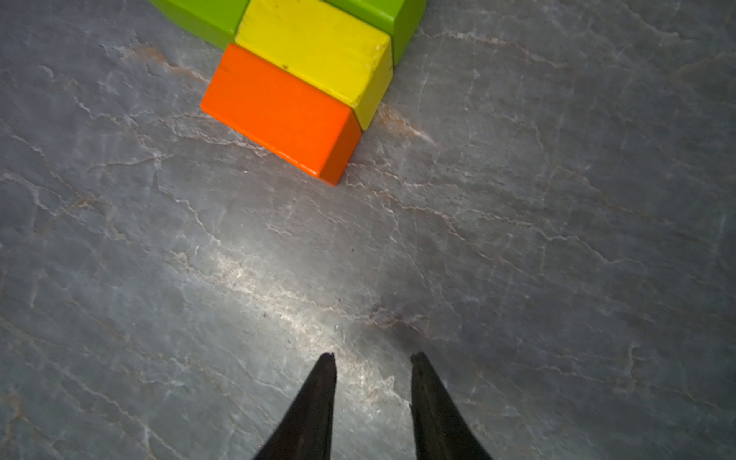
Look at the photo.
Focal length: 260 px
how far is the hand from the green rectangular wooden brick at column 211, row 18 at the finger tips
Report lengths in centimeters. -> about 14.9 cm
